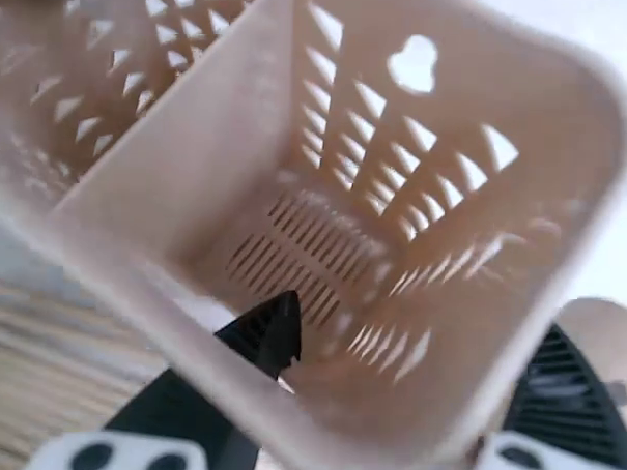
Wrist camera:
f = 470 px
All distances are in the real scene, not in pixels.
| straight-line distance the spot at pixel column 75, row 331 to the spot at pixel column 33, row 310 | 2.1 cm |
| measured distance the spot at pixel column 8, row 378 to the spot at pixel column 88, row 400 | 3.5 cm |
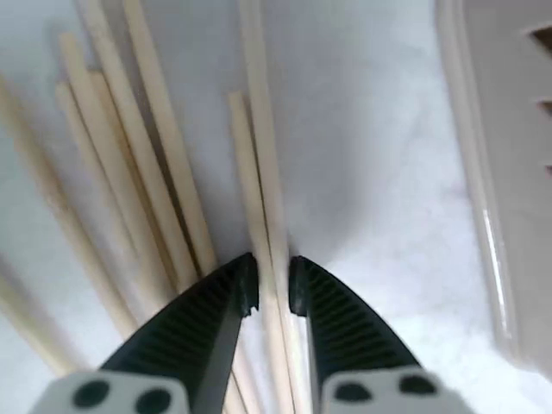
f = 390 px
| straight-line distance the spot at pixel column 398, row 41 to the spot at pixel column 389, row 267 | 7.4 cm |
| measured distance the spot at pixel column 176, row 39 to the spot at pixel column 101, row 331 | 9.5 cm |
